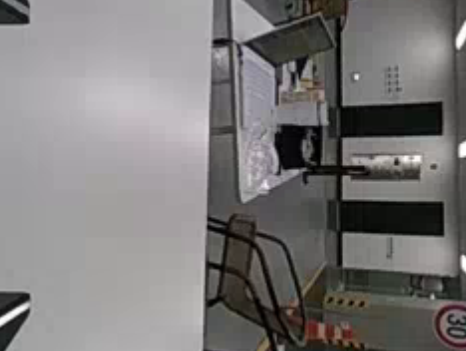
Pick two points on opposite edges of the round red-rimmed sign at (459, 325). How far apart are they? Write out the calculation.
Real span ≈ 47.1 cm
Edges: (459, 304), (459, 350)
Span in the image = 350 − 304 = 46 px
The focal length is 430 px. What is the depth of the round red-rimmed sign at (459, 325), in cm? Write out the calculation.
Depth = focal length × real span / span in the image = 430 × 47.1 / 46 = 440.3 cm
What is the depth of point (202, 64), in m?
0.715
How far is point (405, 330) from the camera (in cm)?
737.4
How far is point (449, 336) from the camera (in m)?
4.332
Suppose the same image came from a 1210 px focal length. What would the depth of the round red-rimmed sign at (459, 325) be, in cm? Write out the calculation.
Depth = focal length × real span / span in the image = 1210 × 47.1 / 46 = 1238.9 cm
